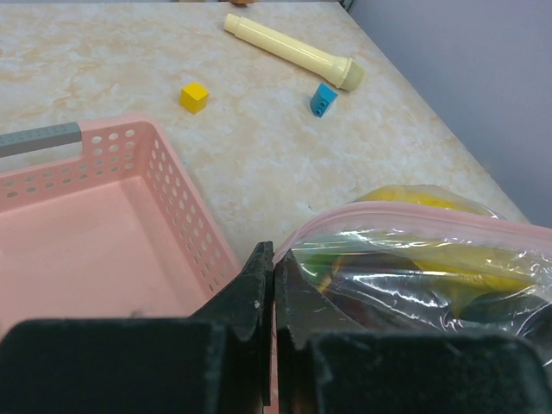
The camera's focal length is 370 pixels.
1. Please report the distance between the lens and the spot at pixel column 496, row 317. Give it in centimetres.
Somewhere near 18.8 cm.
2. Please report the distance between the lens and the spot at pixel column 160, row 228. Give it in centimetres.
Somewhere near 37.7 cm.
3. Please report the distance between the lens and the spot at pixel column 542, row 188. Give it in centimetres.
Somewhere near 65.0 cm.
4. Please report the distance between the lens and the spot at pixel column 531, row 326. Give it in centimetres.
Somewhere near 18.9 cm.
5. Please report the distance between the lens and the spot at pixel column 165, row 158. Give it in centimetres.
Somewhere near 34.4 cm.
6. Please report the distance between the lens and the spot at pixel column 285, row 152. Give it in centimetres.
Somewhere near 49.7 cm.
